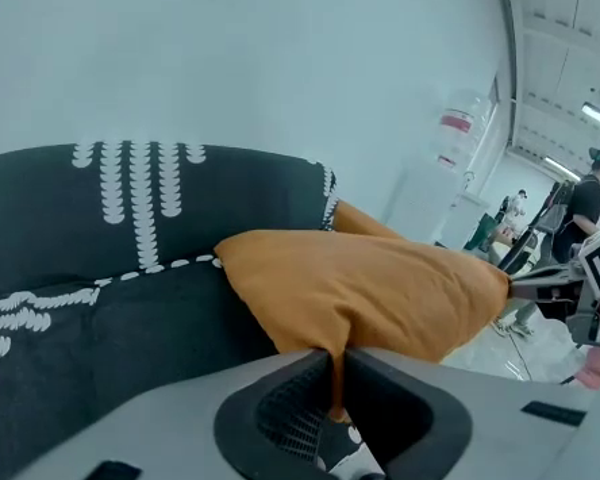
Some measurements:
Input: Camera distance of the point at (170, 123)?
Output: Around 45.1 cm
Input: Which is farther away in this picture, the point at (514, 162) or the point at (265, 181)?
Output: The point at (514, 162)
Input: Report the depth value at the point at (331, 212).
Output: Around 79.8 cm
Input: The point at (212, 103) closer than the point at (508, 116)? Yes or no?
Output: Yes
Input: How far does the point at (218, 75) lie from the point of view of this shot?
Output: Around 44.5 cm
